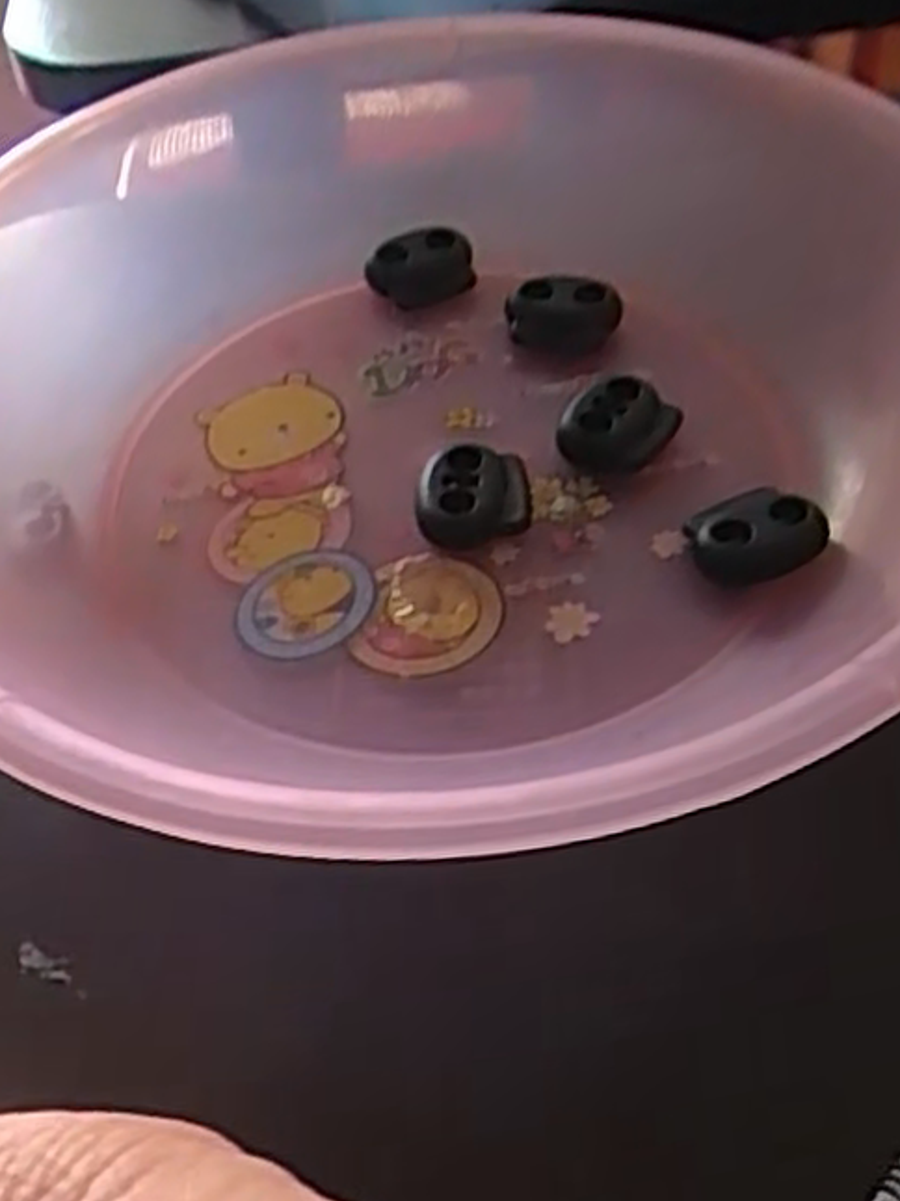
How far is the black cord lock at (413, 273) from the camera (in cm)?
27.0
